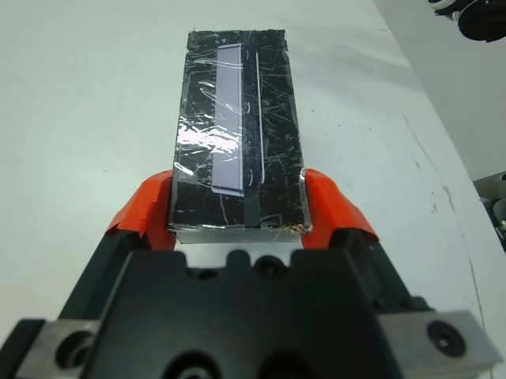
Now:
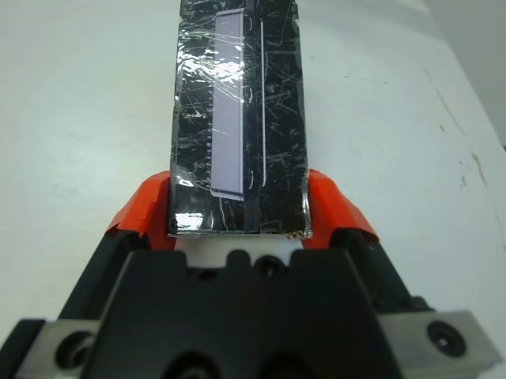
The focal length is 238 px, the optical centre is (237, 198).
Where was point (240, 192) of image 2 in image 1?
moved
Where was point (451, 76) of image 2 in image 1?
[427, 122]
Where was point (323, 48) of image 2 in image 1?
[319, 102]
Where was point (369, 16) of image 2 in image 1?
[357, 74]
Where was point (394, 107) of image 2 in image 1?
[377, 149]
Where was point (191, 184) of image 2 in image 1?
moved
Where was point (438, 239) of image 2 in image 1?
[412, 253]
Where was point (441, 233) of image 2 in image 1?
[415, 248]
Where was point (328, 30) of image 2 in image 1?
[323, 88]
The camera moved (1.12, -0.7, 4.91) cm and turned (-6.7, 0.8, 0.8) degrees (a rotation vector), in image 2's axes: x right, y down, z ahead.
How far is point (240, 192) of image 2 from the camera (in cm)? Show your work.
Same point in image 1: it moved, so can't triangulate
Estimated depth: about 10.5 cm
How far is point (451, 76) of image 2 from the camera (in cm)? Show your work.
Same point in image 1: (427, 122)
Lens distortion: too large to triangulate
Estimated depth: about 26.3 cm
